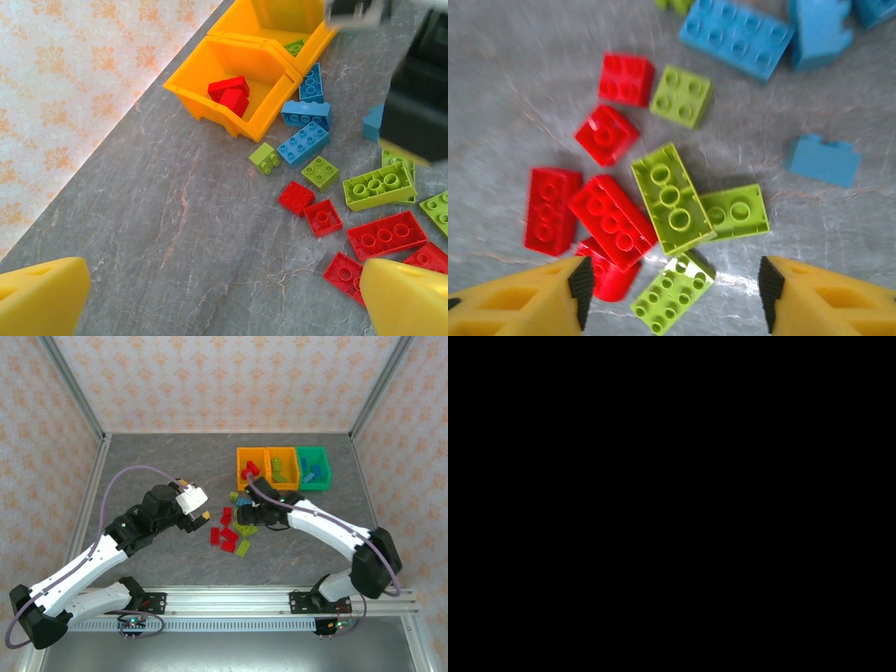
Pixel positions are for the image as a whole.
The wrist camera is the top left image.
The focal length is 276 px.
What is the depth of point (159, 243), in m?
0.403
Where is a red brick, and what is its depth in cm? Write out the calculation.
Position in the image: (346, 272)
Edge pixels: (342, 292), (361, 265)
Apparent size = sqrt((361 - 342)**2 + (292 - 265)**2) = 33 px
Physical size ~ 3.2 cm
Depth = focal length * physical size / apparent size = 276 * 3.2 / 33 = 26.8 cm
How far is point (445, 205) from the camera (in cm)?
27.3
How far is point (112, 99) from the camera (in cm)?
58.7
